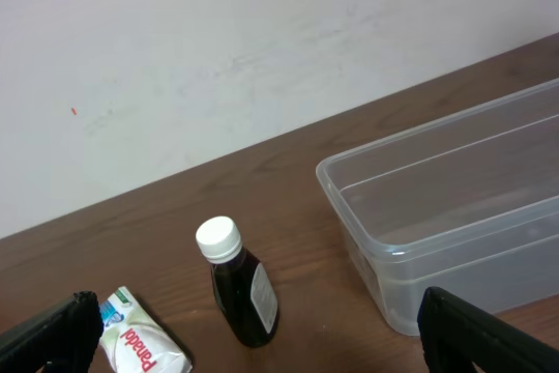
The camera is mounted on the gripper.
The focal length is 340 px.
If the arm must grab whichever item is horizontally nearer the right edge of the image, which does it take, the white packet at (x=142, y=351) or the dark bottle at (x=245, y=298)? the dark bottle
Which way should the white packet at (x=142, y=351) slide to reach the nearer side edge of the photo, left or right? left
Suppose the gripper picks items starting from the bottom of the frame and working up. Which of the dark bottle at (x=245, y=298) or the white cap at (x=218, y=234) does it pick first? the dark bottle
